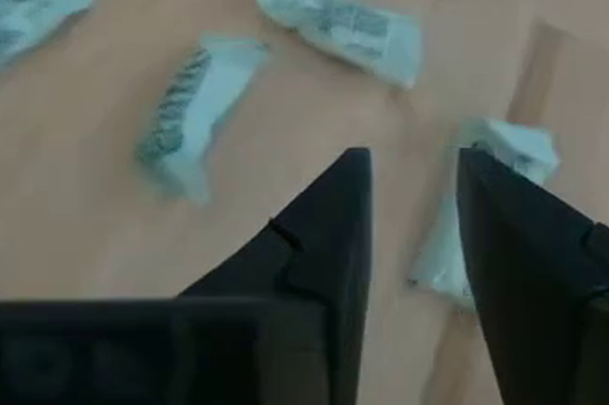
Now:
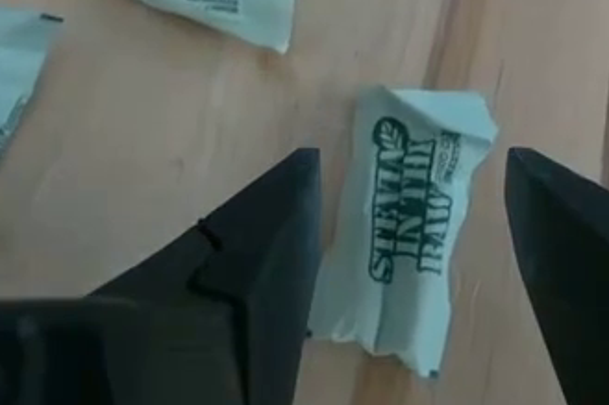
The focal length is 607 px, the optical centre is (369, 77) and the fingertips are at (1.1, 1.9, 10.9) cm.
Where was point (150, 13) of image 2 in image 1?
[318, 54]
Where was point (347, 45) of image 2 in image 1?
[451, 89]
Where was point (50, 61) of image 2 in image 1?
[256, 75]
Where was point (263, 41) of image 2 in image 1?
[396, 79]
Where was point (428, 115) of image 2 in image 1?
[509, 142]
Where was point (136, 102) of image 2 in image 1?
[306, 111]
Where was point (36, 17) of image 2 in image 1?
[252, 45]
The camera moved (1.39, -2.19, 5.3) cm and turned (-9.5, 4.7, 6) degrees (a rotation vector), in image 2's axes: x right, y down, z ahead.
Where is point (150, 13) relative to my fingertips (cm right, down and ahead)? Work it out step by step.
In image 1: (318, 54)
Lens distortion: small
Without the rotation = (318, 54) rotated by (9.5, -4.7, -6) degrees = (258, -41)
Parallax in x = 258 − 150 = 108 px
Pixels from centre = 258 − 369 = -111 px
Depth = (focal length × move right − pixels from centre × move ahead) / parallax = (607 × 1.39 − (-111) × 5.3) / 108 = (843.73 − (-588.3)) / 108 = 1432.03 / 108 = 13.3 cm
Right of the camera = (x − centre x) × depth / focal length = (150 − 369) × 13.3 / 607 = -4.8 cm
Down from the camera = (y − centre y) × depth / focal length = (13 − 77) × 13.3 / 607 = -1.4 cm
Offset = (right, down, depth) − fingertips = (-4.8, -1.4, 13.3) − (1.1, 1.9, 10.9) = (-5.9, -3.3, 2.4) cm
Between the fingers? no
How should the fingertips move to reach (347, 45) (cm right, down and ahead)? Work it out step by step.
In image 1: (451, 89)
Lens distortion: small
Without the rotation = (451, 89) rotated by (9.5, -4.7, -6) degrees = (397, -18)
Parallax in y = -18 − 45 = -63 px
Pixels from centre = -18 − 77 = -95 px
Depth = (focal length × move down − pixels from centre × move ahead) / parallax = (607 × (-2.19) − (-95) × 5.3) / (-63) = (-1329.33 − (-503.5)) / (-63) = -825.83 / (-63) = 13.1 cm
Right of the camera = (x − centre x) × depth / focal length = (347 − 369) × 13.1 / 607 = -0.5 cm
Down from the camera = (y − centre y) × depth / focal length = (45 − 77) × 13.1 / 607 = -0.7 cm
Offset = (right, down, depth) − fingertips = (-0.5, -0.7, 13.1) − (1.1, 1.9, 10.9) = (-1.6, -2.6, 2.2) cm
Between the fingers? no
